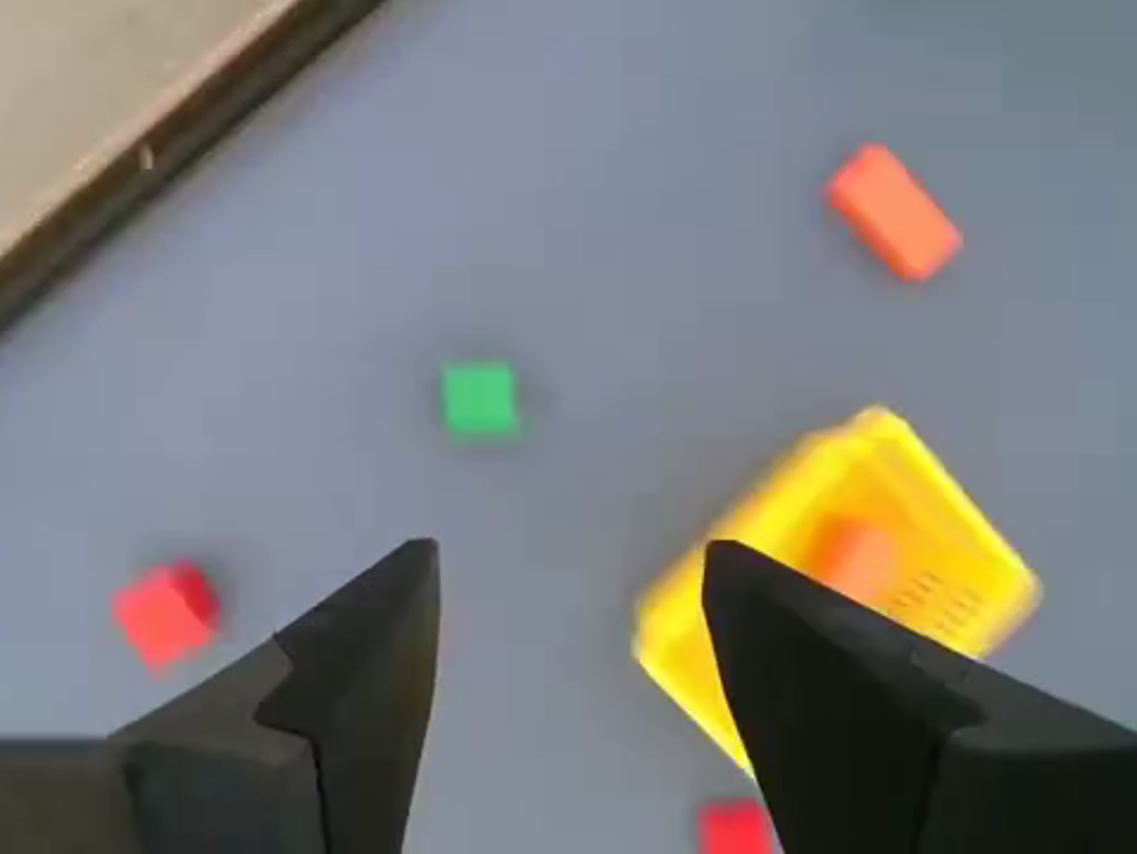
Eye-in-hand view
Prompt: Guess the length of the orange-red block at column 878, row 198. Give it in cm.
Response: 6.9

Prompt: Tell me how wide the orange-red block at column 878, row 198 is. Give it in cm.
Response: 3.4

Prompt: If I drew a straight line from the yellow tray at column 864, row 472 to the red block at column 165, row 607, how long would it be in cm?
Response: 33.2

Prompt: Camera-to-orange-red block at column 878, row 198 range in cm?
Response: 36.6

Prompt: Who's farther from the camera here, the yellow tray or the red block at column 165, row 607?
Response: yellow tray

